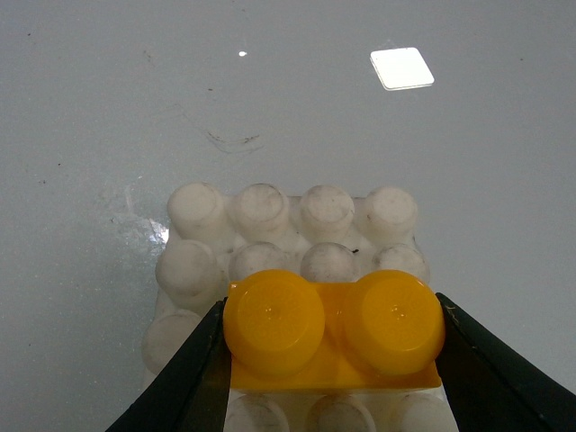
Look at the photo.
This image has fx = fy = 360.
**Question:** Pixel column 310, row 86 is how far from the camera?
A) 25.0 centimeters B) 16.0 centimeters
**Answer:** A

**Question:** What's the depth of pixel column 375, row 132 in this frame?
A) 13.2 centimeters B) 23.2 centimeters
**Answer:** B

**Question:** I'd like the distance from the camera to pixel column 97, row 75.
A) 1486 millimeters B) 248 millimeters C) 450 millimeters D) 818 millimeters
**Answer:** B

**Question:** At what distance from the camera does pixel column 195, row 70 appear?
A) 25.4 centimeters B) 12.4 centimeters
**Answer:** A

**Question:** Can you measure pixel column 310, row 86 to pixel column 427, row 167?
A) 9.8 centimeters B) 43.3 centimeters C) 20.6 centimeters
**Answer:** A

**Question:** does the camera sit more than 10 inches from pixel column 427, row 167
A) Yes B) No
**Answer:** B

